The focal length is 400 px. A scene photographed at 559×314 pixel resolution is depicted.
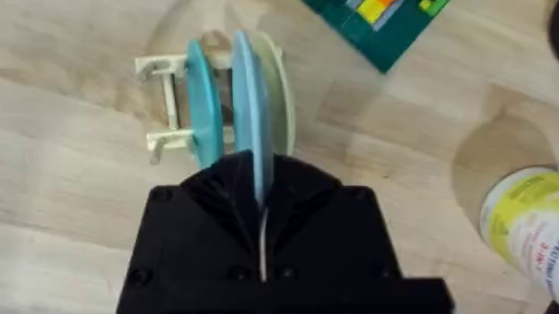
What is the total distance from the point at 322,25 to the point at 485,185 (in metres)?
0.252

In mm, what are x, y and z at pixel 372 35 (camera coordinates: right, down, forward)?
(85, -112, 368)

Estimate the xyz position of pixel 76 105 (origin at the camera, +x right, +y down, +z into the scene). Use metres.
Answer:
(-0.179, -0.045, 0.342)

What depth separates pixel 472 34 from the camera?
38.9cm

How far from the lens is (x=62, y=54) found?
326 mm

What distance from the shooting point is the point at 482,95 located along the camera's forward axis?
0.412 m

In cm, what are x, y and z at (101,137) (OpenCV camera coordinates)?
(-16.2, -1.8, 35.5)

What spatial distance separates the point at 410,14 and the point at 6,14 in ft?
1.141

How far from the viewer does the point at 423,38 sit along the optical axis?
38.1cm

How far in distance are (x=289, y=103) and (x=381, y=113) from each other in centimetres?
17.0

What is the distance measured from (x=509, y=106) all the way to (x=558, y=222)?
12.2cm

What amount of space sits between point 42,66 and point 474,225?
465 millimetres

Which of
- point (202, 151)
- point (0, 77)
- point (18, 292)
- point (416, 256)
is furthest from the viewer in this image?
point (416, 256)

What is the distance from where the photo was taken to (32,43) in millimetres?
319

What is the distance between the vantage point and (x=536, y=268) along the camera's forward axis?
1.254ft

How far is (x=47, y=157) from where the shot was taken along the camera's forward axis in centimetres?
35.2

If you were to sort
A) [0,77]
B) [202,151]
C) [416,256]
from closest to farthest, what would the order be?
[202,151]
[0,77]
[416,256]

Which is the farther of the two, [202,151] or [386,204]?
[386,204]

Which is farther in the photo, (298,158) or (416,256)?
(416,256)

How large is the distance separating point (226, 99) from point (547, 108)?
0.336 meters

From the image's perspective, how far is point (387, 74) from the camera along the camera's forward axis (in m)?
0.386

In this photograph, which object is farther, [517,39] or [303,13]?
[517,39]

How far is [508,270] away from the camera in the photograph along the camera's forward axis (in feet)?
1.615
